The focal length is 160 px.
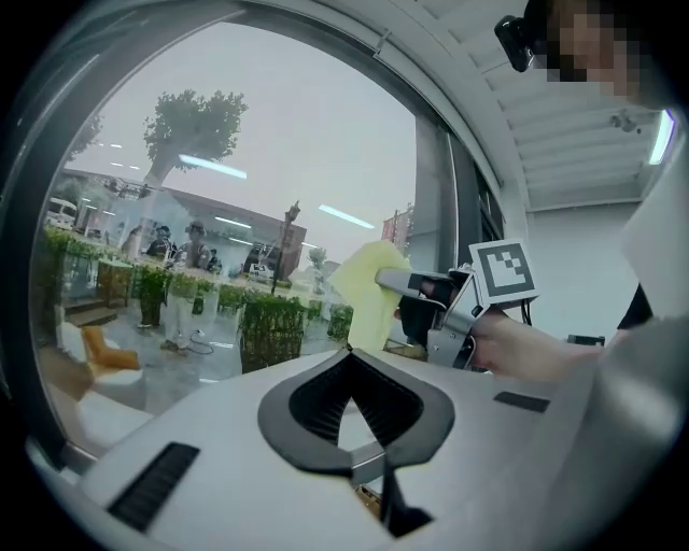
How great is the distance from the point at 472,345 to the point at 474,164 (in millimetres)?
1241

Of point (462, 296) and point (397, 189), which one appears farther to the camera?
point (397, 189)

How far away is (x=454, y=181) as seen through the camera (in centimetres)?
84.3

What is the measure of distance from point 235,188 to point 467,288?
2.090ft

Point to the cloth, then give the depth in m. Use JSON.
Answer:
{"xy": [363, 292], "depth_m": 0.229}

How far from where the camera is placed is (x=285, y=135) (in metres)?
0.508

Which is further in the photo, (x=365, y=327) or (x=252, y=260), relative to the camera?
(x=252, y=260)

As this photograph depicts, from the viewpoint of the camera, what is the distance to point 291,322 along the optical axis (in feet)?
1.739

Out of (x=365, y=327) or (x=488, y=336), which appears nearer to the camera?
(x=488, y=336)

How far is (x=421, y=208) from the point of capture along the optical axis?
886 mm

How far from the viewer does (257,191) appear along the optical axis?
476 millimetres

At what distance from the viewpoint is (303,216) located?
0.571 m

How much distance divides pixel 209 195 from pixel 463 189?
4.059ft

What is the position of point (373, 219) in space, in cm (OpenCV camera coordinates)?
(12.3, -25.3, 75.0)

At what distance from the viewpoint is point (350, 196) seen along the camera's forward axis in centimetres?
67.8

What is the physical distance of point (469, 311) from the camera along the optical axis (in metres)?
0.135

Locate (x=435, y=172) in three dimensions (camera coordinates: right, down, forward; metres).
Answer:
(0.623, -0.702, 0.961)

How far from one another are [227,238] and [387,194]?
740 millimetres
